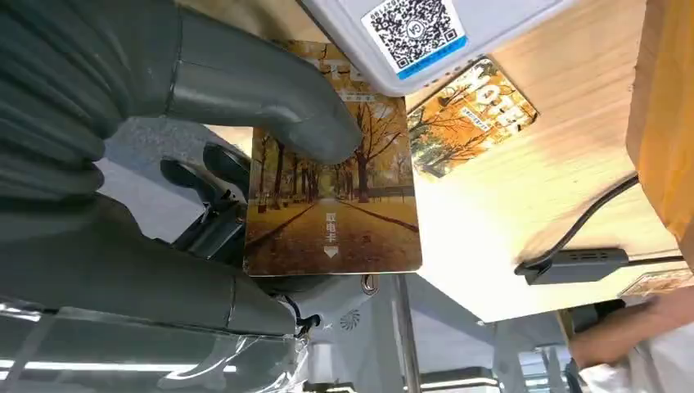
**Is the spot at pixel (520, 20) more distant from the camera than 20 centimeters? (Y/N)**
N

